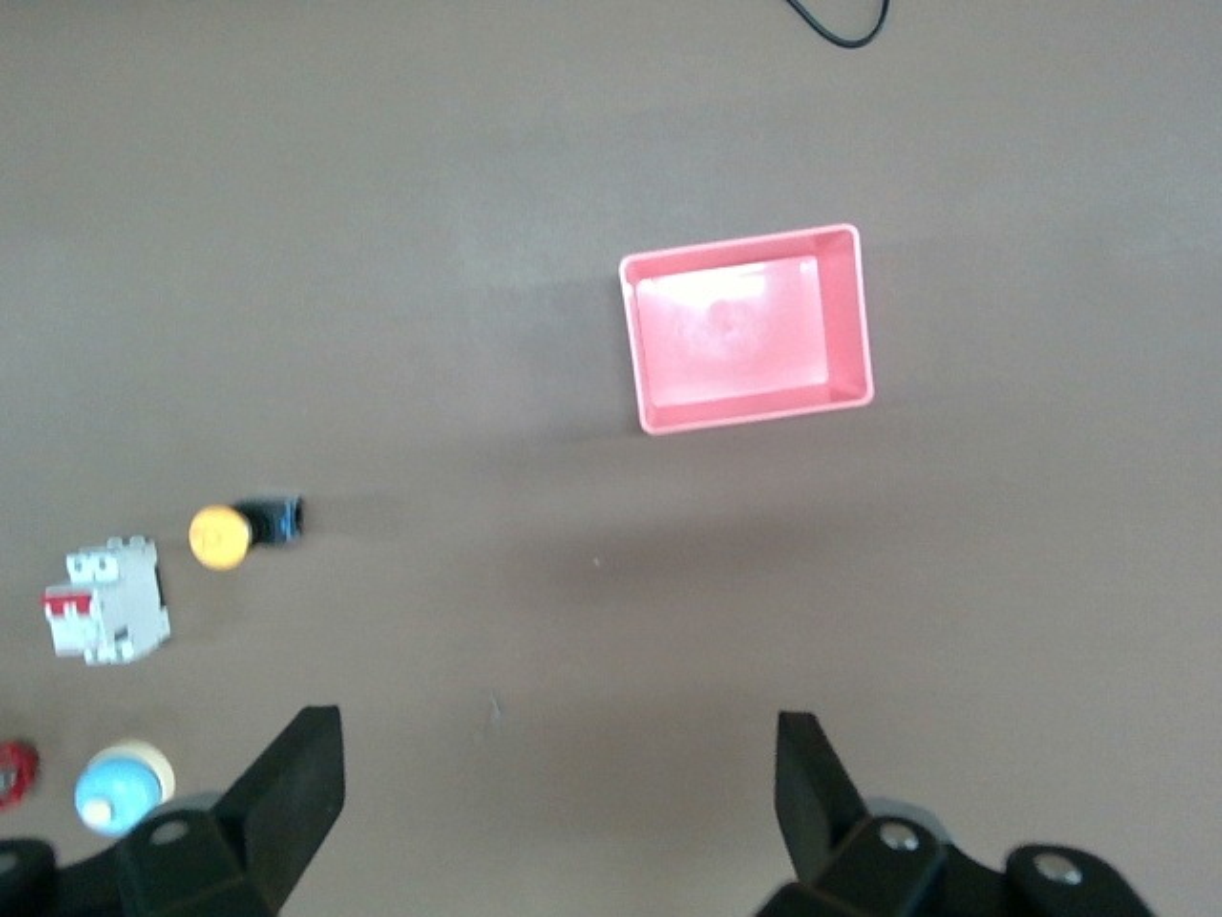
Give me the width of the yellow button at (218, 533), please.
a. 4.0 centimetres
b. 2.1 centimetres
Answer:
a
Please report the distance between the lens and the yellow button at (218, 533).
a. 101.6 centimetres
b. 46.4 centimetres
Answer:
b
